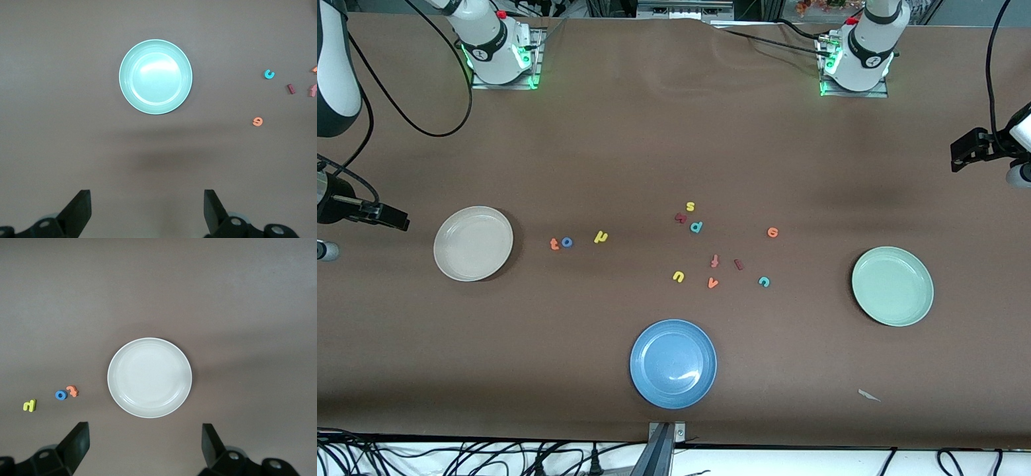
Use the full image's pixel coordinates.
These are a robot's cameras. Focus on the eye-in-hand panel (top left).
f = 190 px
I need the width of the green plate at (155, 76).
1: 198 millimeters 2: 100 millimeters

1

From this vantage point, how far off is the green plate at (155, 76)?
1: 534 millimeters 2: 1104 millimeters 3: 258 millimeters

1

